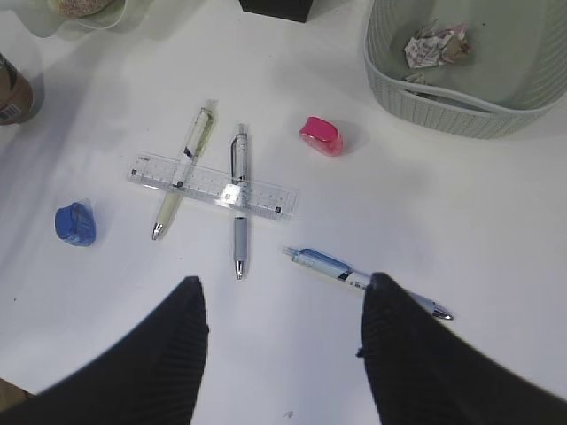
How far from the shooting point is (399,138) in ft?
1.312

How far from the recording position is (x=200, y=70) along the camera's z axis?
0.456 meters

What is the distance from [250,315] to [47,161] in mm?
273

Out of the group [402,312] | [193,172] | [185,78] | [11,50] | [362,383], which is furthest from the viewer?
[11,50]

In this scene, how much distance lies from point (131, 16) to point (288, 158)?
251 millimetres

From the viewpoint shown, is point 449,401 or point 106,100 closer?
point 449,401

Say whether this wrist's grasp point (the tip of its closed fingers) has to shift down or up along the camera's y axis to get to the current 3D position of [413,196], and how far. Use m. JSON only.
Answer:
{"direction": "up", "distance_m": 0.025}

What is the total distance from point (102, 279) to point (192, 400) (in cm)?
35.0

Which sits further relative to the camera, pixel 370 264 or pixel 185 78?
pixel 185 78

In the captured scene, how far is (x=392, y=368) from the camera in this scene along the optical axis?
0.094 m

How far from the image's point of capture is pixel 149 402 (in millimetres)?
73

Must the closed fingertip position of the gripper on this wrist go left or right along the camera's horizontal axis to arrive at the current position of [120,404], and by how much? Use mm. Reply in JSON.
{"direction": "left", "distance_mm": 23}

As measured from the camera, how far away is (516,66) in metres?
0.394

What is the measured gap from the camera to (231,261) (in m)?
0.399

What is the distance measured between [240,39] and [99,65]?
0.160 m

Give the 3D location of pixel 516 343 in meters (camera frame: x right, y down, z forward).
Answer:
(0.181, 0.116, 0.342)

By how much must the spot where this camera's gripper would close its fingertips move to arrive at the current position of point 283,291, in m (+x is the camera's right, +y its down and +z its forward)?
(-0.001, 0.059, 0.264)

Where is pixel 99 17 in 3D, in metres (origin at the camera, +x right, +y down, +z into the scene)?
(-0.207, -0.199, 0.488)

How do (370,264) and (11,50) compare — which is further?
(11,50)

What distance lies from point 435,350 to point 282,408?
12.56 inches

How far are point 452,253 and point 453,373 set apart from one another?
316mm

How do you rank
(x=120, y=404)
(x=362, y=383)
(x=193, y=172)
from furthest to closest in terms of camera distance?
(x=193, y=172) > (x=362, y=383) > (x=120, y=404)

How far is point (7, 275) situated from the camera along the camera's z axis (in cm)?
43.8

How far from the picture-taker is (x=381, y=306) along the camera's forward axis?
10.0 cm

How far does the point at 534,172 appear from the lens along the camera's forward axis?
371 mm

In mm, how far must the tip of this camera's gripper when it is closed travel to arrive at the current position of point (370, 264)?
269

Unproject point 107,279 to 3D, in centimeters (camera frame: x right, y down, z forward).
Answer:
(-16.9, 7.9, 41.7)
